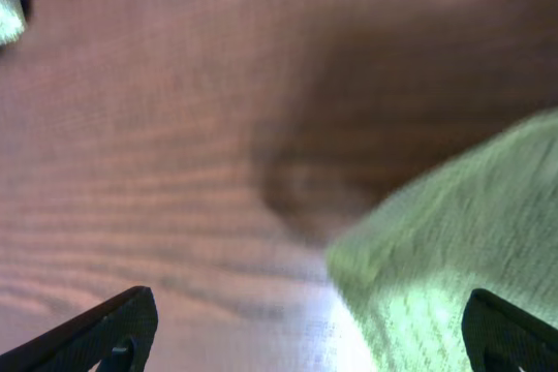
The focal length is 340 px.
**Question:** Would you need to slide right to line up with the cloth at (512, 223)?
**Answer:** yes

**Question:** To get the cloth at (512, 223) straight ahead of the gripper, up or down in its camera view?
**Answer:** up

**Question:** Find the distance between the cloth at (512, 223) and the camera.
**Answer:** 10.9 centimetres

